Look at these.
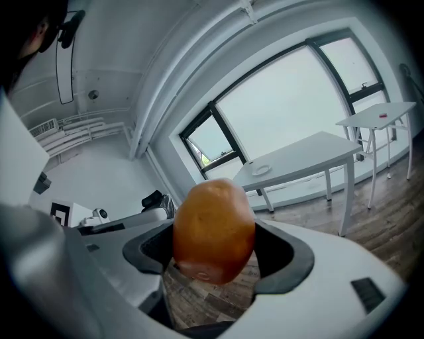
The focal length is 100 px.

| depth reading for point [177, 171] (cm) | 200 |
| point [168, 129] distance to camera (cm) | 162 |
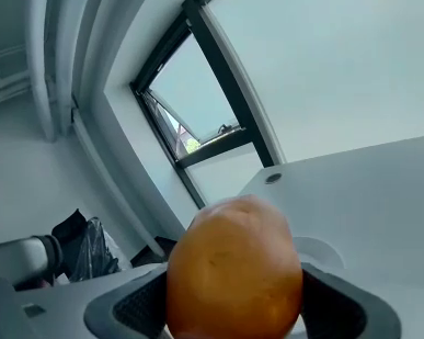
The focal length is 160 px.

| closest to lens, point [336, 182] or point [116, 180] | point [336, 182] |
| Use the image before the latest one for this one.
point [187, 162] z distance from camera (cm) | 184 |
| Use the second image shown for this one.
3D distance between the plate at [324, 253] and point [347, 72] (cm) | 78 |
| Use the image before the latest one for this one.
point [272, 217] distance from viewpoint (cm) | 108 |
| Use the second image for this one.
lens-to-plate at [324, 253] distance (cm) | 18 |
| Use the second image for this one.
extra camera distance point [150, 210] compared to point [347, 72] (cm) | 141 |
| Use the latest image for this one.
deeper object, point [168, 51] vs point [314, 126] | point [168, 51] |
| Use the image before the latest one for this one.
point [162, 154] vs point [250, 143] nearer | point [250, 143] |
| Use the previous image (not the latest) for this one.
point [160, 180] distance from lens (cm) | 227 |
